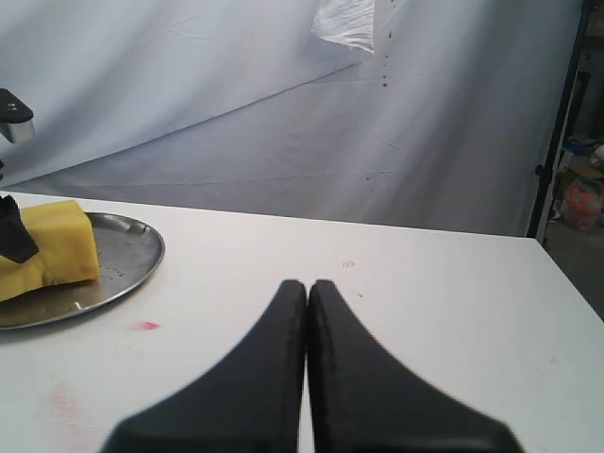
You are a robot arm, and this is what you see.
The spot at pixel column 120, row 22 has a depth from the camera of 101 cm.
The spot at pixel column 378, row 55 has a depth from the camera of 101 cm.
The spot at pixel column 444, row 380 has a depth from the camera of 39 cm.
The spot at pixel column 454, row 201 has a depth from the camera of 113 cm.
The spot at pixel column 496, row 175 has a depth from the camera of 111 cm.
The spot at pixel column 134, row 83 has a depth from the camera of 106 cm.
